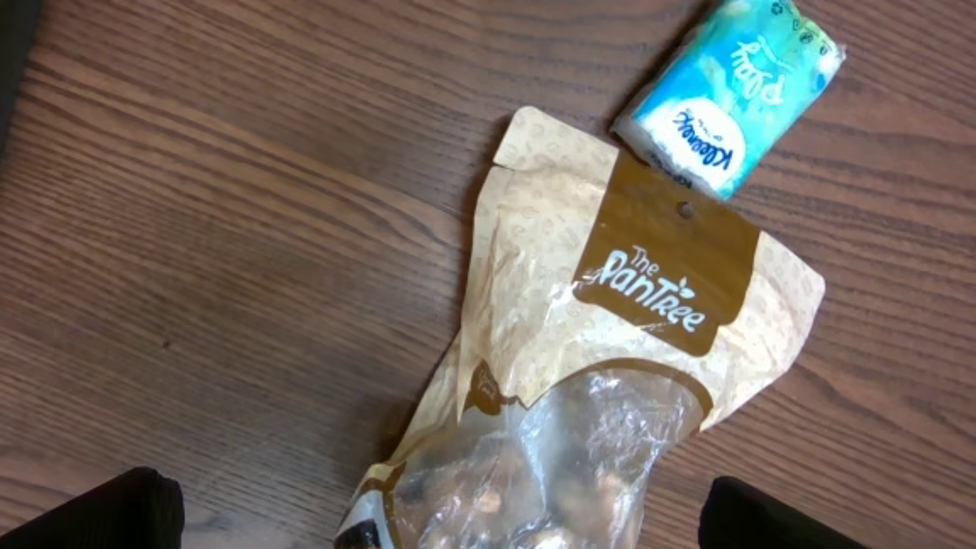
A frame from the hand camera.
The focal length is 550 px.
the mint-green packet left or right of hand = right
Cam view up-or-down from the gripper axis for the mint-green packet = up
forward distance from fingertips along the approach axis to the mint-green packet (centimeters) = 15.5
